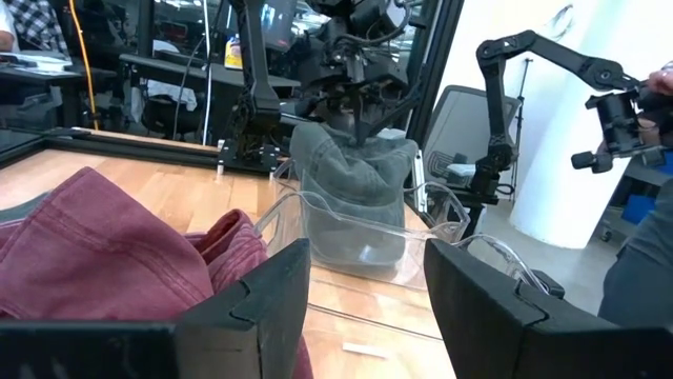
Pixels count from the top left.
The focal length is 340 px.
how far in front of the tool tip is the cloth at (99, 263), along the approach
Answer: 8.1 cm
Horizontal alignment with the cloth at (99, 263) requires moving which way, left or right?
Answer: Left
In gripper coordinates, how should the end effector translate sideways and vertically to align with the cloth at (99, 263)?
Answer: 15.7 cm left / 5.5 cm down
